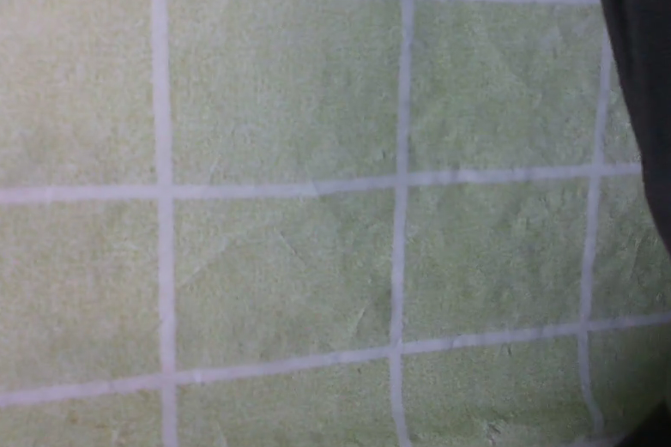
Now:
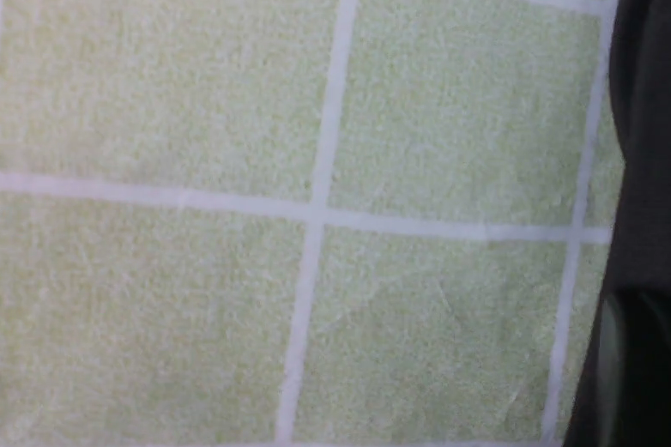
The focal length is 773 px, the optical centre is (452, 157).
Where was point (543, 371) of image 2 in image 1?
[386, 291]
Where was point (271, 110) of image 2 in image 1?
[110, 115]
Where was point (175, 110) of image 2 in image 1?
[27, 125]
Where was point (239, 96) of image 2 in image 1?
[80, 107]
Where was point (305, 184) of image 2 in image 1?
[150, 171]
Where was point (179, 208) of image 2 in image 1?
[47, 203]
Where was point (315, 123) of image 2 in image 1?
[150, 120]
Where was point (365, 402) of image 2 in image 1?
[232, 333]
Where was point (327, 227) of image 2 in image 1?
[175, 200]
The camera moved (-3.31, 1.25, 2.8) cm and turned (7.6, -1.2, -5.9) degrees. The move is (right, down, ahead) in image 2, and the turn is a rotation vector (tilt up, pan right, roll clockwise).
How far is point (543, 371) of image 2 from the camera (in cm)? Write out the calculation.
Match in image 1: (386, 291)
Lens distortion: small
With the camera's turn undone = (386, 291) rotated by (-7.6, 1.2, 5.9) degrees = (381, 392)
Parallax in x = 381 − 543 = -162 px
Pixels from centre = 381 − 452 = -71 px
Depth = (focal length × move right − pixels from centre × move ahead) / parallax = (773 × (-3.31) − (-71) × 2.8) / (-162) = (-2558.63 − (-198.8)) / (-162) = -2359.83 / (-162) = 14.6 cm
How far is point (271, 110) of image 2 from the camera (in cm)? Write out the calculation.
Match in image 1: (110, 115)
Lens distortion: small
With the camera's turn undone = (110, 115) rotated by (-7.6, 1.2, 5.9) degrees = (130, 184)
Parallax in x = 130 − 271 = -141 px
Pixels from centre = 130 − 452 = -322 px
Depth = (focal length × move right − pixels from centre × move ahead) / parallax = (773 × (-3.31) − (-322) × 2.8) / (-141) = (-2558.63 − (-901.6)) / (-141) = -1657.03 / (-141) = 11.8 cm
